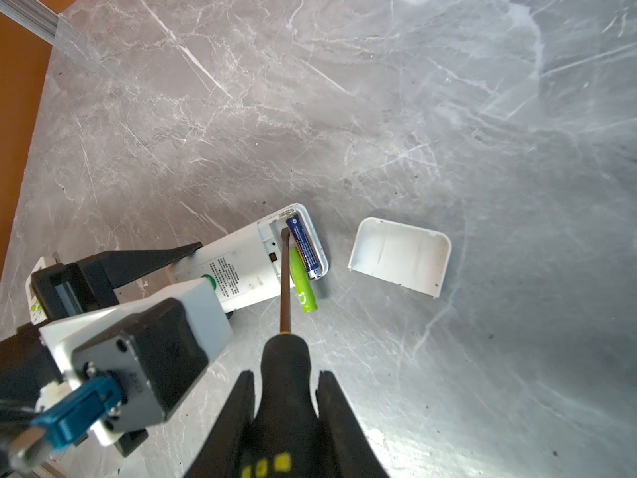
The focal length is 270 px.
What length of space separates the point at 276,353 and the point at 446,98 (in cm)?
18.7

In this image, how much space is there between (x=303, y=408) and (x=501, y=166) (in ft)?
0.56

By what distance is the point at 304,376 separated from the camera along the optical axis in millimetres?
88

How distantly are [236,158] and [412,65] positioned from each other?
161 mm

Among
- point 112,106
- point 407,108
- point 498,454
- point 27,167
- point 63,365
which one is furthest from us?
point 27,167

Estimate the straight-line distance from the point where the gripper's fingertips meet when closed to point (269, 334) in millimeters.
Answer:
120

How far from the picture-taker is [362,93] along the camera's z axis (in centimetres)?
21.2

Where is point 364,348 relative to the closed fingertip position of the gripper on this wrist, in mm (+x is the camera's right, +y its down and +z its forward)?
(42, 19, 89)

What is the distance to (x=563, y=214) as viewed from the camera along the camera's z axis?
0.525 ft

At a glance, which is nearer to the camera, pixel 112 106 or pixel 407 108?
pixel 407 108

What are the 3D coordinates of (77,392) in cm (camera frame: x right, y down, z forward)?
(-7.1, 4.3, 7.2)

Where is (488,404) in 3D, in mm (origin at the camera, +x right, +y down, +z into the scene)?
(89, 83, 159)

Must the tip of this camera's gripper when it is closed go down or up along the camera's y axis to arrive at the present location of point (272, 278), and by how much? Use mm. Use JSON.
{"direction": "up", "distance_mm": 21}

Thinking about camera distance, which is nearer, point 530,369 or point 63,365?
point 63,365

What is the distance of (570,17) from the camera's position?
173mm

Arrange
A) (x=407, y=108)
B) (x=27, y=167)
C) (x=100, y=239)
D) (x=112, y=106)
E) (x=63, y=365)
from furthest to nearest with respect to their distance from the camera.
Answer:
(x=27, y=167)
(x=112, y=106)
(x=100, y=239)
(x=407, y=108)
(x=63, y=365)

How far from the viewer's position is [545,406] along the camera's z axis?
15.1 centimetres

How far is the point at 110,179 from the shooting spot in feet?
1.06

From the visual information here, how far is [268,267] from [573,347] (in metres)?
0.17

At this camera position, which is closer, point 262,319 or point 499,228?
point 499,228

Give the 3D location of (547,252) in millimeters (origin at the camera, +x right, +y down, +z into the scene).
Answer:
(120, 6, 160)

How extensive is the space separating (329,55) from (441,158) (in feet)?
0.42

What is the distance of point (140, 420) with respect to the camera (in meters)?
0.08

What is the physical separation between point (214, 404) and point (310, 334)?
0.344 ft

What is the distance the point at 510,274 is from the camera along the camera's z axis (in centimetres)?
16.4

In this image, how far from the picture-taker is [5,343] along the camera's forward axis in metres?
0.12

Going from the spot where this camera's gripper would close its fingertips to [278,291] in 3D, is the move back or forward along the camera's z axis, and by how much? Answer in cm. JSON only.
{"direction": "forward", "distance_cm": 9.8}
